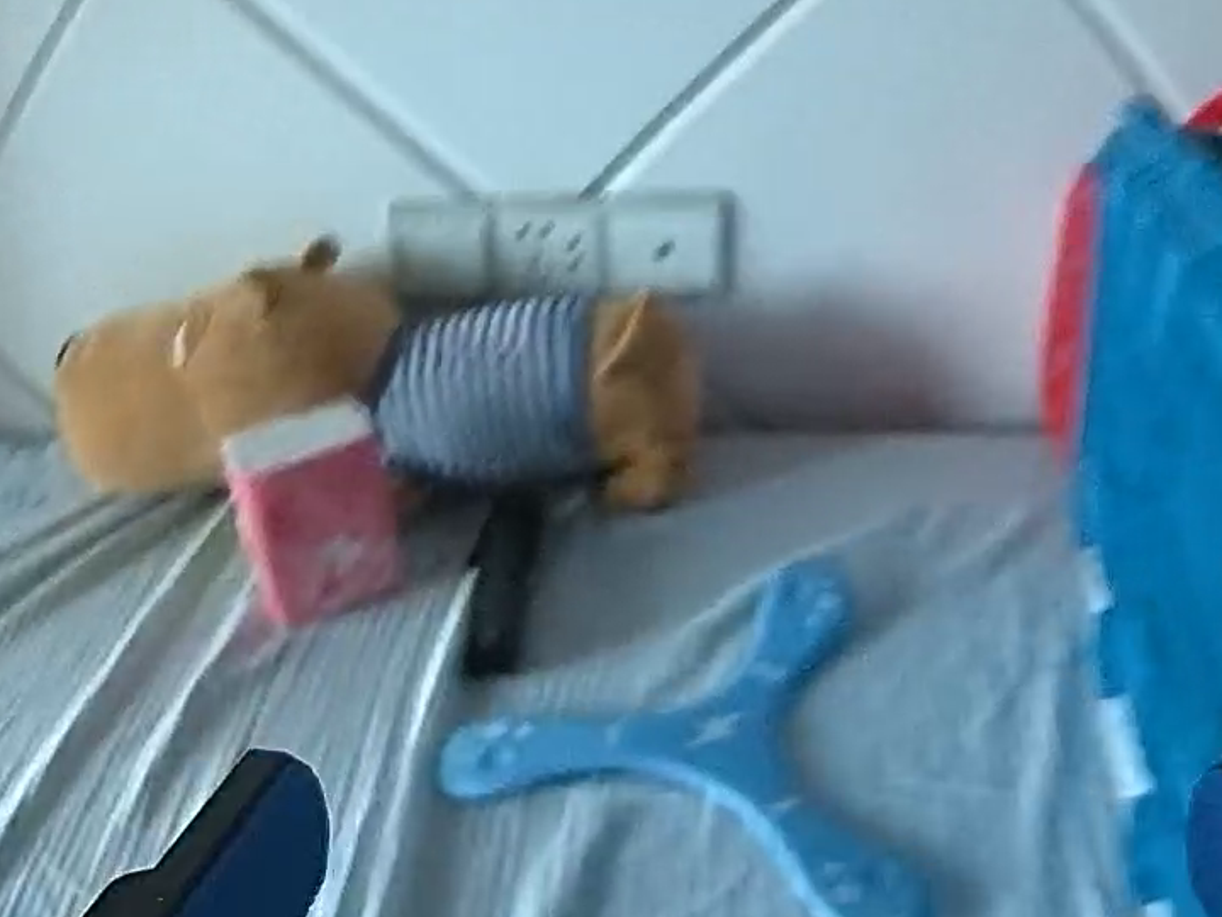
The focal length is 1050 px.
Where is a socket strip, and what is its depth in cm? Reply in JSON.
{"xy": [562, 247], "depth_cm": 74.9}
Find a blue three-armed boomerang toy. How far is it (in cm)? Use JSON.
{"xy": [715, 756], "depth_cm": 51.0}
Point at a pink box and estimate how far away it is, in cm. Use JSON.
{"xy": [316, 527], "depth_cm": 57.4}
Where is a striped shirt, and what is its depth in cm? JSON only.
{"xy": [496, 389], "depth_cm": 65.5}
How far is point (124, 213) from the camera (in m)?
0.71
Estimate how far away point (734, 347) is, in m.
0.81
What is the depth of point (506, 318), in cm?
67.8
